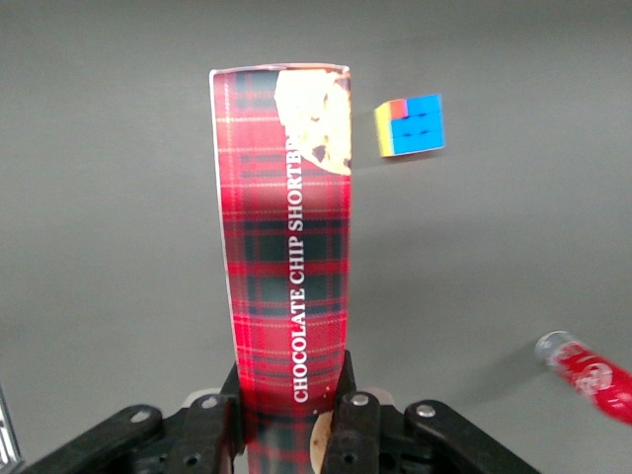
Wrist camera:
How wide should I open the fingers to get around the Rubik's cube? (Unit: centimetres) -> Around 7.2 cm
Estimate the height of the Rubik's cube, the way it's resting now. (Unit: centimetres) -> Around 4.3 cm
